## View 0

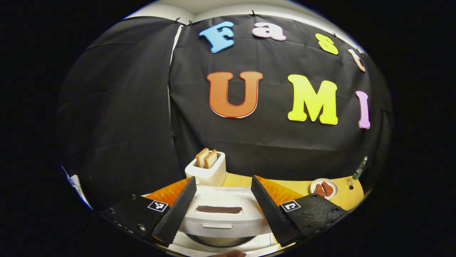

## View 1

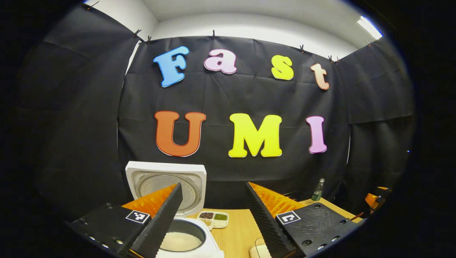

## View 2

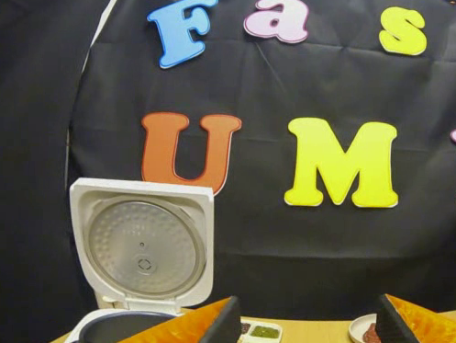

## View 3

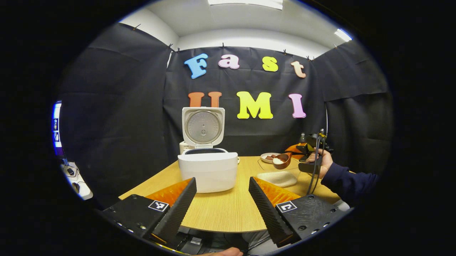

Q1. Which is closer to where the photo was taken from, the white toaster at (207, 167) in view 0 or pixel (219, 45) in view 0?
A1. The white toaster at (207, 167) in view 0.

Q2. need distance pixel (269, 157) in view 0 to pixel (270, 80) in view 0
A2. About 0.48 m.

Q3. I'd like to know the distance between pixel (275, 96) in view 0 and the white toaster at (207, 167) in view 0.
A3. About 0.51 m.

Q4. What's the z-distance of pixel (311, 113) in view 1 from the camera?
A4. About 0.82 m.

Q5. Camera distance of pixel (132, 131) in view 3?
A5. About 0.63 m.

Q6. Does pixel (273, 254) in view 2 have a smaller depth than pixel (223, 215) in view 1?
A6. No.

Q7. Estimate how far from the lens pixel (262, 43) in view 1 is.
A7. About 0.82 m.

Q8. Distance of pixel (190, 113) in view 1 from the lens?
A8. About 0.76 m.

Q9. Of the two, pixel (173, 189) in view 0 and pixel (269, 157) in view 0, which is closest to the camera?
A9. Pixel (173, 189) in view 0.

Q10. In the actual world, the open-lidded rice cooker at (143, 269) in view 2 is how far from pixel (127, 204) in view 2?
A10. About 0.12 m.

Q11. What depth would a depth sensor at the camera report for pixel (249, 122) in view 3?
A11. About 1.01 m.

